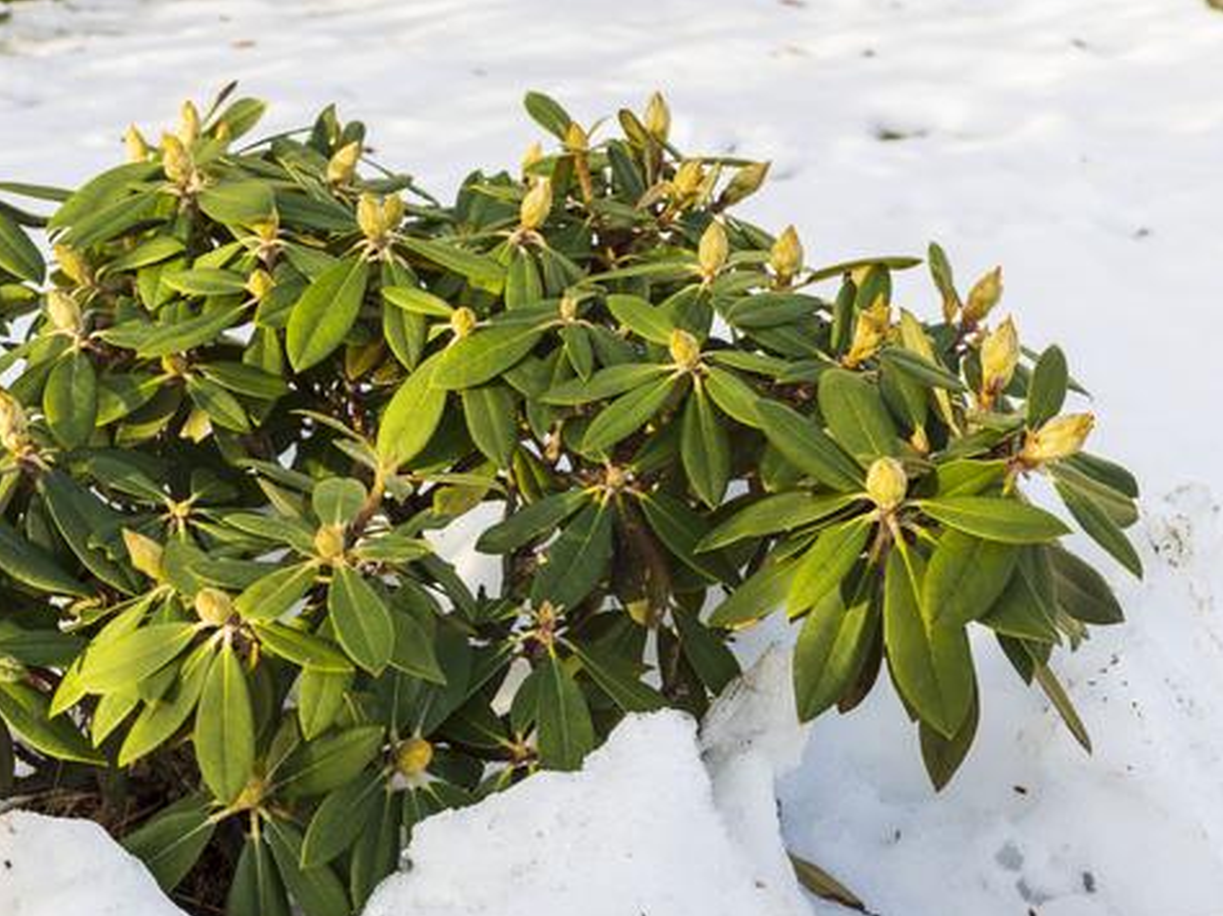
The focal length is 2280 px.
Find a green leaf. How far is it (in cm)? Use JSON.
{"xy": [927, 654], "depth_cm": 127.7}
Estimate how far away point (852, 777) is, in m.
1.723
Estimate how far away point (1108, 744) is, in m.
1.599
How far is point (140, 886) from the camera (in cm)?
133.3
